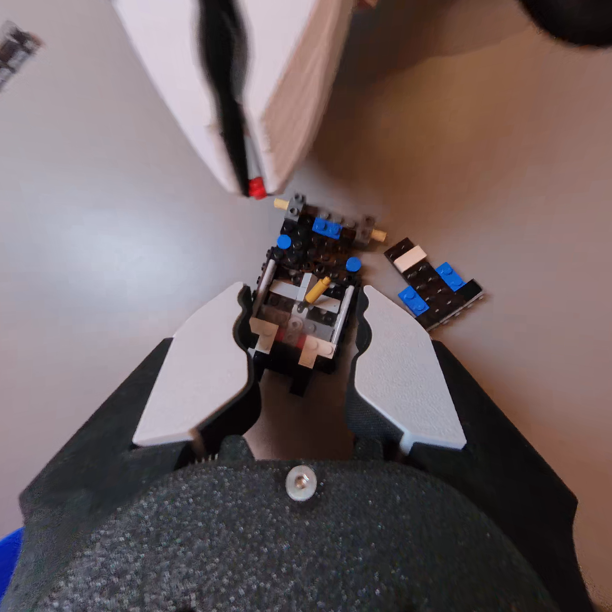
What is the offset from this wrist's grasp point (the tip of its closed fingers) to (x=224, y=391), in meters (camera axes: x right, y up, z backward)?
(-0.021, -0.033, 0.073)

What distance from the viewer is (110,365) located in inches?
5.87

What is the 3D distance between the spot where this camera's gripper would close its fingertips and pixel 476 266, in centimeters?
10.2

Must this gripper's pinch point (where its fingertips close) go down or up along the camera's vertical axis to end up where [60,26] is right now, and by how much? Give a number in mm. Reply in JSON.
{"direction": "up", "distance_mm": 168}

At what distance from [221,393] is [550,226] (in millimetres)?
198

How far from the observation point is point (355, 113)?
0.157 metres

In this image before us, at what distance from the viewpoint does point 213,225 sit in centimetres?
15.4

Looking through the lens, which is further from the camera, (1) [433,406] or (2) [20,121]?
(2) [20,121]

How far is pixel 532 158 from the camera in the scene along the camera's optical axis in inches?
6.04

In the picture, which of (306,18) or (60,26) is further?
(60,26)

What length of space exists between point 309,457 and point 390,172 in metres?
0.173

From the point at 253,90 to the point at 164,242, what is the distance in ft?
0.377

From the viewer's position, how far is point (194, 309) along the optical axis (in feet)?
0.495

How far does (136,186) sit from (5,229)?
3.26 inches

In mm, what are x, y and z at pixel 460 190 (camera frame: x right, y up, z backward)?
(92, 69, -153)

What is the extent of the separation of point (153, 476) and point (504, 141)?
0.226 meters

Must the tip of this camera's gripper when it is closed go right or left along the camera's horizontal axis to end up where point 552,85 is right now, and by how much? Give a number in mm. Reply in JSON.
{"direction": "right", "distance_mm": 150}

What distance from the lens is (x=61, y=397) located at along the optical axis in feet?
0.485

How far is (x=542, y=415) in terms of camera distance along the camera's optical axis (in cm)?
14.4

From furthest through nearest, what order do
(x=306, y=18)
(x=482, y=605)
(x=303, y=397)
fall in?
(x=303, y=397)
(x=306, y=18)
(x=482, y=605)

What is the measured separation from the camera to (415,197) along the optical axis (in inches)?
6.04

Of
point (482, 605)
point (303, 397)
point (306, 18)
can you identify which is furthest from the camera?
point (303, 397)

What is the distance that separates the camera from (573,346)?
0.146 meters

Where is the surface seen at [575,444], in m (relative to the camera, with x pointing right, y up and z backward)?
(0.150, -0.077, -0.143)

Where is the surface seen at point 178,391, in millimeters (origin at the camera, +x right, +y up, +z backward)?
(-35, -23, -70)

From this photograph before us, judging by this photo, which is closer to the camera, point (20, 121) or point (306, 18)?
point (306, 18)

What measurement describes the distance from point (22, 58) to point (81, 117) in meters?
0.054
